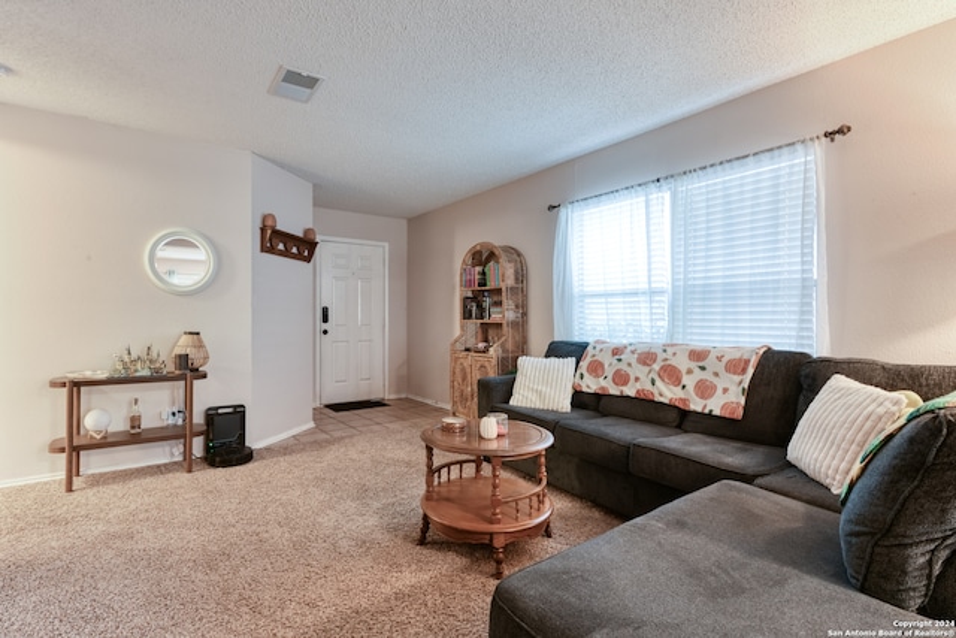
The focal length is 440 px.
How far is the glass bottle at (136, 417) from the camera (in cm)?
316.1
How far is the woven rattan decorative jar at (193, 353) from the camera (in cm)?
326.6
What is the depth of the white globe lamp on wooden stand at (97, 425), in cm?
295.6
